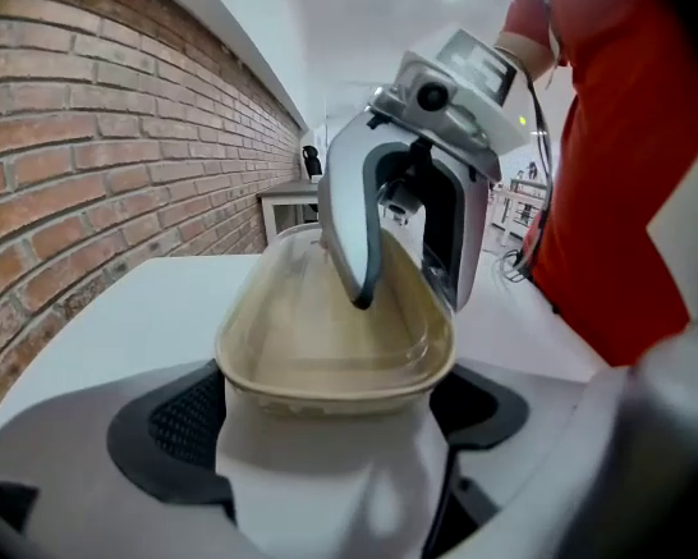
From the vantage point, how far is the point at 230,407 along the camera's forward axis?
0.100 meters

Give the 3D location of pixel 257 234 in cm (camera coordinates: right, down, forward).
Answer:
(-53.1, -25.9, 103.2)

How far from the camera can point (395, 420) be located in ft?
0.334

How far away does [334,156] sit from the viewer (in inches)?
4.21

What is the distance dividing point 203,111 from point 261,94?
2.435 ft

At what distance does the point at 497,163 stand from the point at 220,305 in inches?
11.51

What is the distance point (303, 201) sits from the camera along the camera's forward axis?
1.021m

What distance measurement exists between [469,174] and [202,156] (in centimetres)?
78.1

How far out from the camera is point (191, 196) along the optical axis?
1.532ft

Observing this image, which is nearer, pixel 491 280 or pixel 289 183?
pixel 491 280

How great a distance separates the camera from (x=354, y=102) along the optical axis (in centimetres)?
247.6

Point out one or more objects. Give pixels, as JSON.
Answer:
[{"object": "brick wall", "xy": [35, 156]}, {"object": "tan box", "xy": [325, 329]}]

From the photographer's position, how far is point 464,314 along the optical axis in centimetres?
17.8

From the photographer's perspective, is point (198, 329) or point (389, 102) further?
point (198, 329)

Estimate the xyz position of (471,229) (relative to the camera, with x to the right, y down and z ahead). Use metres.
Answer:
(0.085, -0.033, 0.121)

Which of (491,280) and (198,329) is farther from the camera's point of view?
(491,280)

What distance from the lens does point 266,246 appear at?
117.1 centimetres

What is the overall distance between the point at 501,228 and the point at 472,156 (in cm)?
380.8
